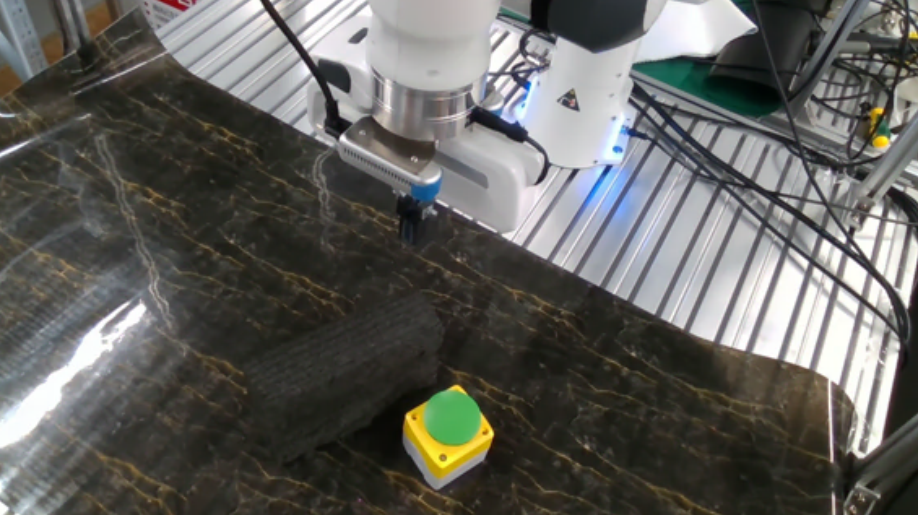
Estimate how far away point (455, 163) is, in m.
0.553
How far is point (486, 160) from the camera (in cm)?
53.5
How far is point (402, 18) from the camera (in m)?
0.449
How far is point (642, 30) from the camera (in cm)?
49.2
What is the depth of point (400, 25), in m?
0.454
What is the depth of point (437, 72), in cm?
48.0
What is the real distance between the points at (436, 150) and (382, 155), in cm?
6.0
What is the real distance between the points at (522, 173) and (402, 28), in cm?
14.3
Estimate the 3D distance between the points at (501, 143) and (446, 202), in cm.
7.8
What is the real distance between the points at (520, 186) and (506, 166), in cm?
2.0
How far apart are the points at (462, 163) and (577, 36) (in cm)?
12.2
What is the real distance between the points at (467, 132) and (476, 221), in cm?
7.6
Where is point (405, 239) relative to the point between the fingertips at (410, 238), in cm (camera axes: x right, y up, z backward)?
-0.4, -0.2, 1.0
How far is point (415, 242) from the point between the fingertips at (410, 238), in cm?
1.4
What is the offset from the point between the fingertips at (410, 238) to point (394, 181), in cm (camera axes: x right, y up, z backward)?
-1.0, 4.6, 6.4
